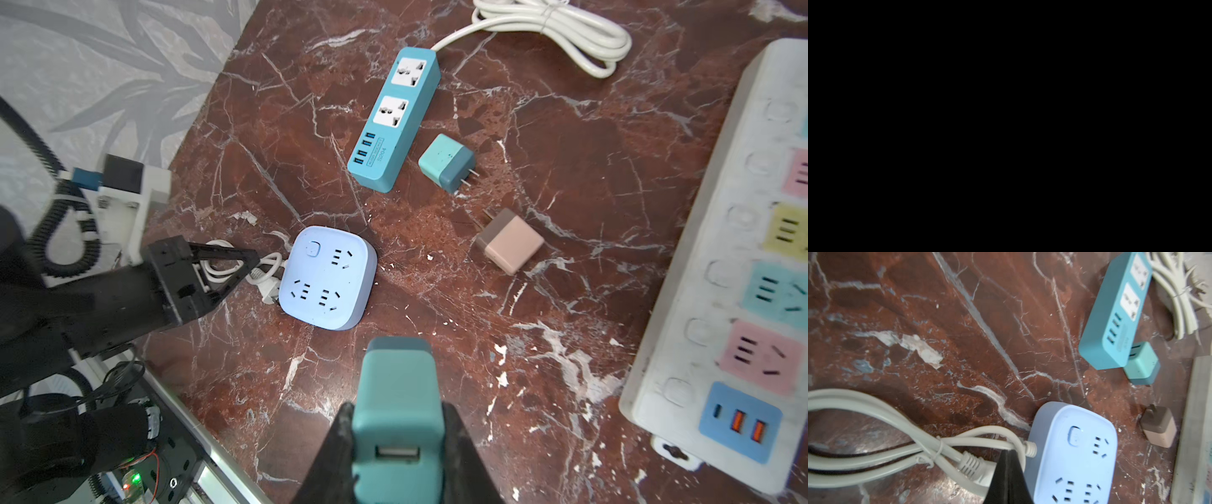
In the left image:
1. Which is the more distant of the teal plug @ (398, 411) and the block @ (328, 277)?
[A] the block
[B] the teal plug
A
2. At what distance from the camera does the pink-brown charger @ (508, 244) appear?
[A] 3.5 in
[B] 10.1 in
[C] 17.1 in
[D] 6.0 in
B
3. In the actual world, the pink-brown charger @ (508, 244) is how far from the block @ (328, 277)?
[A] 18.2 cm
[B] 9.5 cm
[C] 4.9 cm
A
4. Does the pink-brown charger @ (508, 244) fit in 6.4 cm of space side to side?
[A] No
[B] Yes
B
